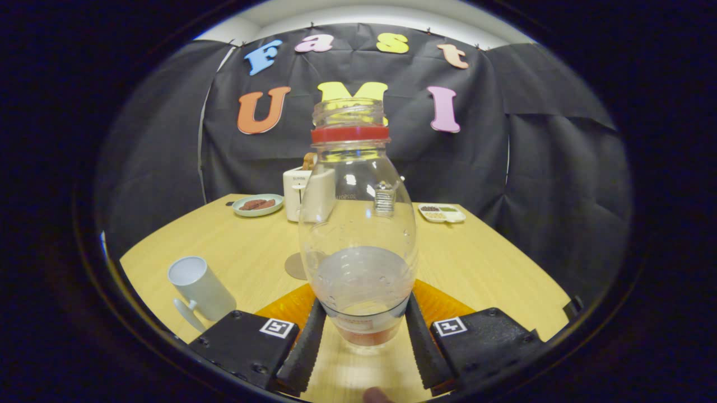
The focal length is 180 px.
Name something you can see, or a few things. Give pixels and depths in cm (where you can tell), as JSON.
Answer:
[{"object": "single clear bottle", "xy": [358, 234]}, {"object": "tabletop", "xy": [487, 263], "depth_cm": 32.1}]

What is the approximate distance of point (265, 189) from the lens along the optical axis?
2.794 feet

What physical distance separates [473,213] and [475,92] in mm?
781

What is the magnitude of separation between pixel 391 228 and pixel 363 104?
0.065 m

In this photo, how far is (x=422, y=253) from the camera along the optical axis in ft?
1.248

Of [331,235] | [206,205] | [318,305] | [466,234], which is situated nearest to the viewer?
[331,235]

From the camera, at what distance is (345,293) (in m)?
0.084

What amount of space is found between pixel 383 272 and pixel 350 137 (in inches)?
2.83

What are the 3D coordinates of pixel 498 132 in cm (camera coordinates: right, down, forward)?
(73.1, -47.1, 71.5)

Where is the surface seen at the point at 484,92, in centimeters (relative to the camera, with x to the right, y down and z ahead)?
(68.5, -75.4, 65.1)

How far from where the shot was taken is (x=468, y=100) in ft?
2.217

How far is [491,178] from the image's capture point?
788mm

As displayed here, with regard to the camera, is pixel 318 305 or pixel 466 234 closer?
pixel 318 305

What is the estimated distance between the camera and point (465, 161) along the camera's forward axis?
771 mm

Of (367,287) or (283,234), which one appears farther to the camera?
(283,234)

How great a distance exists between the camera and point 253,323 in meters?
0.061

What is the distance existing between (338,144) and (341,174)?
15 mm

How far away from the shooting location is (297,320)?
8.0cm
